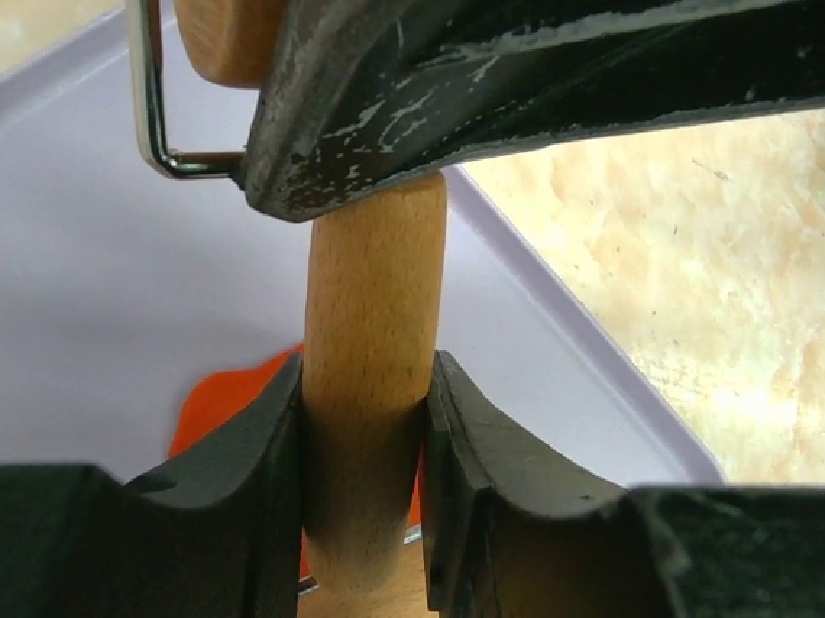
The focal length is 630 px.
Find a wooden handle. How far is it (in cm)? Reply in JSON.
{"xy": [378, 240], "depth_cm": 10.0}
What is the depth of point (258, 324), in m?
0.216
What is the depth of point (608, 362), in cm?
25.5
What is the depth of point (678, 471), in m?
0.260
